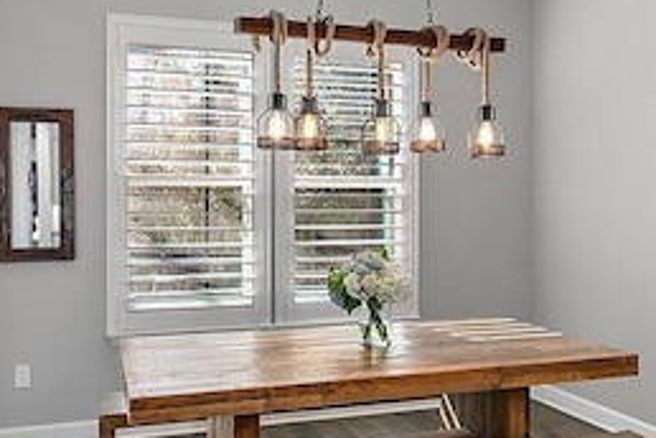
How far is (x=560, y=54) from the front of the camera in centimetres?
492

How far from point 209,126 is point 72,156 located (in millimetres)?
751

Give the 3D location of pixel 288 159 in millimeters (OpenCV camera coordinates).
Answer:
(-221, -345, 4616)

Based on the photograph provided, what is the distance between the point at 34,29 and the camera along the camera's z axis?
426 cm

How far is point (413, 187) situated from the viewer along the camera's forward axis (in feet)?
16.1

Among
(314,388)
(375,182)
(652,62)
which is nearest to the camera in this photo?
(314,388)

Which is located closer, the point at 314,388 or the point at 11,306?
the point at 314,388

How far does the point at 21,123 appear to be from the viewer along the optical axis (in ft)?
13.9

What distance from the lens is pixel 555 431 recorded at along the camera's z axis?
4.38m

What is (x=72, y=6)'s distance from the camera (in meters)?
4.32

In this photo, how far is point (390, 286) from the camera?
2888 millimetres

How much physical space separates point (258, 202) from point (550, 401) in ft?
7.37

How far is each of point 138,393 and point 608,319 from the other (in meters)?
3.03

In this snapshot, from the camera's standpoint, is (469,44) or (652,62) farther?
(652,62)

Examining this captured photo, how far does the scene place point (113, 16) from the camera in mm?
4371

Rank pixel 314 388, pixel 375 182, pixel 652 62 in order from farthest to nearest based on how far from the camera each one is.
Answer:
pixel 375 182
pixel 652 62
pixel 314 388

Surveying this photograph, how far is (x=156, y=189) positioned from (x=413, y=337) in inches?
72.6

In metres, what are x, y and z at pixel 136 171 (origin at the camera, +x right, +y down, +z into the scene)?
(-1.04, -0.26, 4.40)

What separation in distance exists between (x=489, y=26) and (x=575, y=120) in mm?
874

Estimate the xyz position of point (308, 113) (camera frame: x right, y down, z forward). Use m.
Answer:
(-0.06, -0.36, 2.73)

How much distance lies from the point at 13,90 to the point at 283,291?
1.80 m

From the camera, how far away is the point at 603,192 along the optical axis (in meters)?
4.52

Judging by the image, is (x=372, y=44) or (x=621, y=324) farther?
(x=621, y=324)
